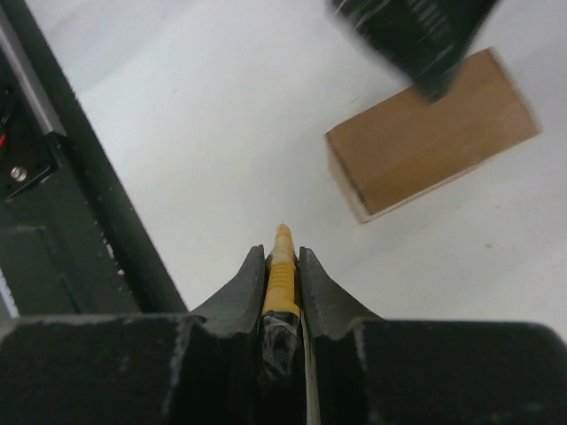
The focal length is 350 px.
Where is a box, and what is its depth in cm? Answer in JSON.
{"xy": [406, 146], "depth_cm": 20.9}
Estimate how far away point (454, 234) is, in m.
0.293
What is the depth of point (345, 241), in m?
0.309
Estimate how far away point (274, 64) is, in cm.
33.8
